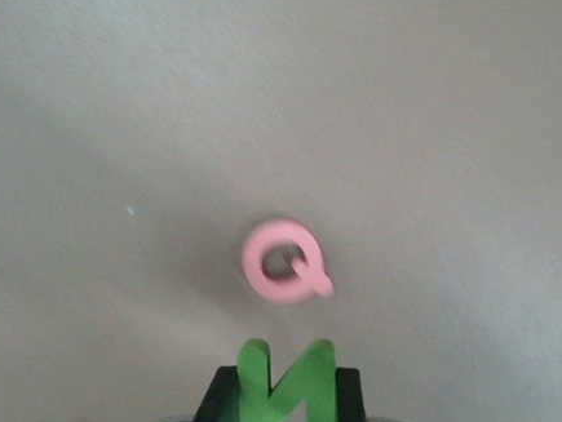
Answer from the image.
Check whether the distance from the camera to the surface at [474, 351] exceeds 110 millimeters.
yep
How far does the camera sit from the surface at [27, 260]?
212 millimeters
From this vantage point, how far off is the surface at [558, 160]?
207 millimeters
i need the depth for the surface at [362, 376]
218 millimeters
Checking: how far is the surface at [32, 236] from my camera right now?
211 millimeters
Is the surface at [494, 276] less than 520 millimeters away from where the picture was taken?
yep
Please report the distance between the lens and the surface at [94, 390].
219 millimeters
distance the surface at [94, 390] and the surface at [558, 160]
223 millimeters
